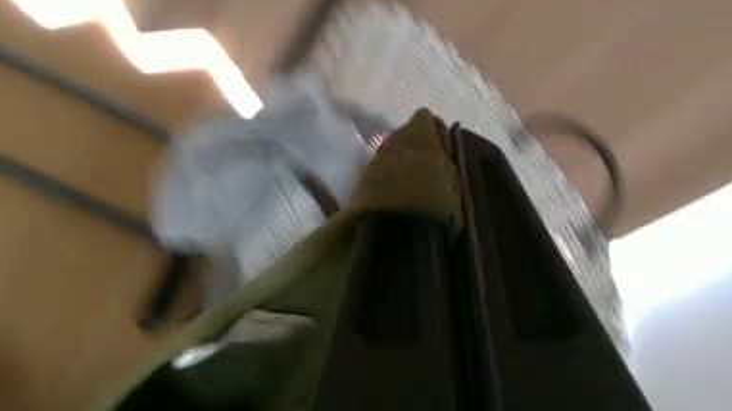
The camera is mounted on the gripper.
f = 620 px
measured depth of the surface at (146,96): 95.0 cm.
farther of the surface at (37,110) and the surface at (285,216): The surface at (37,110).
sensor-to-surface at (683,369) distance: 91.9 cm.
